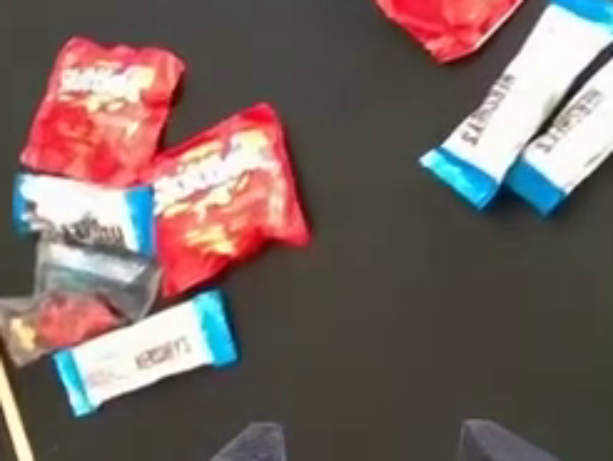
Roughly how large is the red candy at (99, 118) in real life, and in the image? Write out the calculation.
Real size ≈ 7.1 cm
Edge pixels: (79, 177), (125, 48)
Size in pixels = √((125 − 79)² + (177 − 48)²) = 137 px
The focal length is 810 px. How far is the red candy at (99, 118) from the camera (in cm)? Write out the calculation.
Distance = focal length × real size / size in pixels = 810 × 7.1 / 137 = 42.0 cm
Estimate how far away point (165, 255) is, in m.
0.39
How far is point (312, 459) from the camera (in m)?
0.36
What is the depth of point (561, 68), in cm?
31.7
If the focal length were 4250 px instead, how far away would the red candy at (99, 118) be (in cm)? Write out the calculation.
Distance = focal length × real size / size in pixels = 4250 × 7.1 / 137 = 220.3 cm
